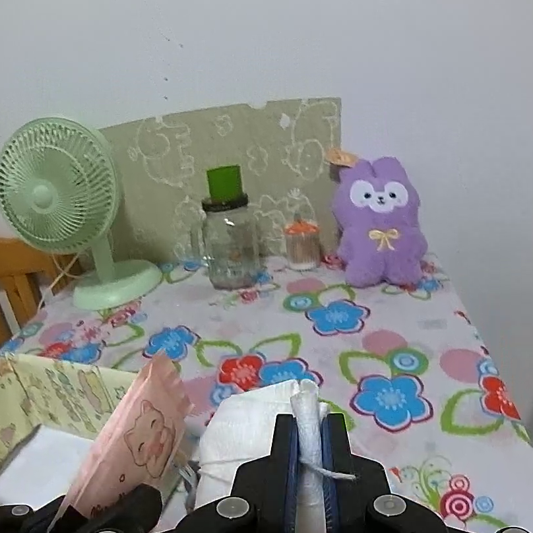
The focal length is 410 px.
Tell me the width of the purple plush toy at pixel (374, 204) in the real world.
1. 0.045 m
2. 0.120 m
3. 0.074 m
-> 2
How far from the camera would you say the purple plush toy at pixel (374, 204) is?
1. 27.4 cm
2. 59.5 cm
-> 2
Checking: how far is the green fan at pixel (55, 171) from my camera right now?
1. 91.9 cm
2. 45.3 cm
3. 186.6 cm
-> 2
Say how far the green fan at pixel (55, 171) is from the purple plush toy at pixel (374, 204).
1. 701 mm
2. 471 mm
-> 2
